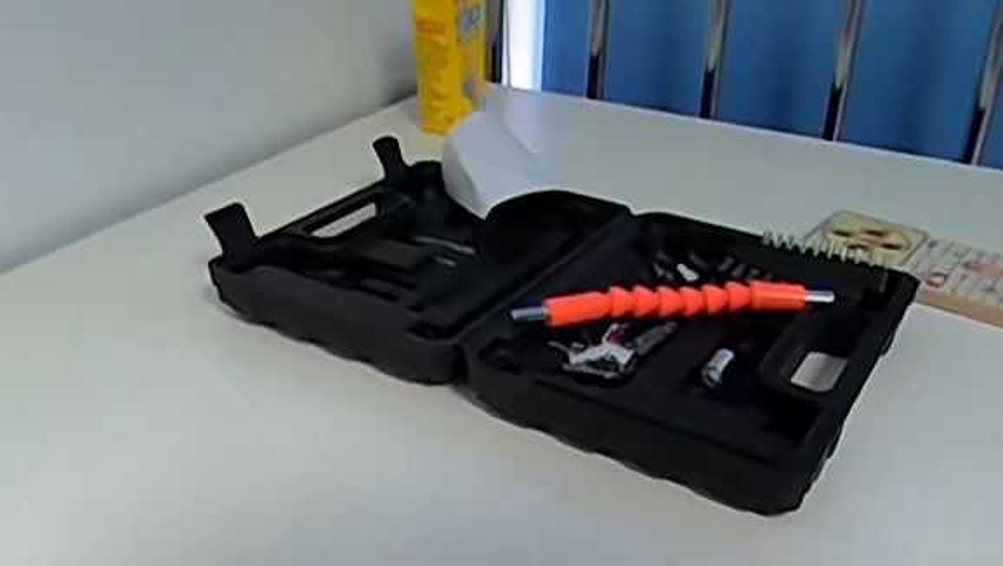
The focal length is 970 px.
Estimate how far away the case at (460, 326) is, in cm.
53.5
